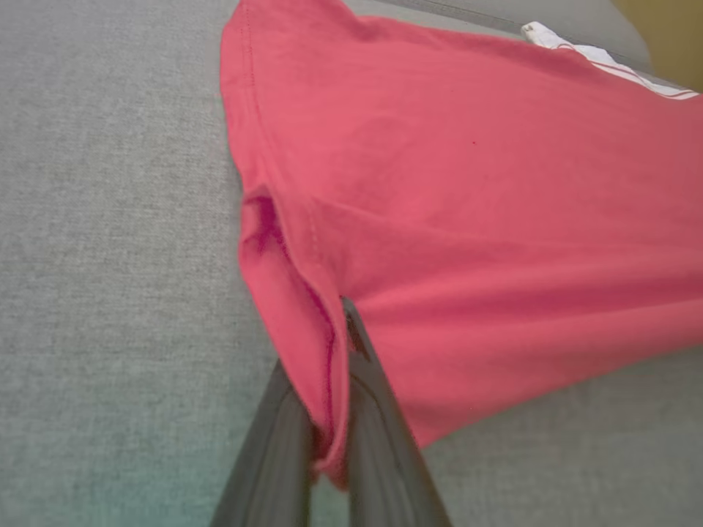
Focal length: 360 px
Q: How far is point (x=129, y=215) from me, looking through this camera?
(a) 0.13 meters
(b) 0.22 meters
A: (a) 0.13 meters
Q: How far is point (x=675, y=55) from me, looking through this camera?
(a) 0.62 meters
(b) 1.00 meters
(c) 0.38 meters
(d) 1.63 meters
A: (a) 0.62 meters
Q: How far is point (x=431, y=116) from me, looking through this camera?
(a) 0.14 meters
(b) 0.20 meters
(c) 0.29 meters
A: (b) 0.20 meters
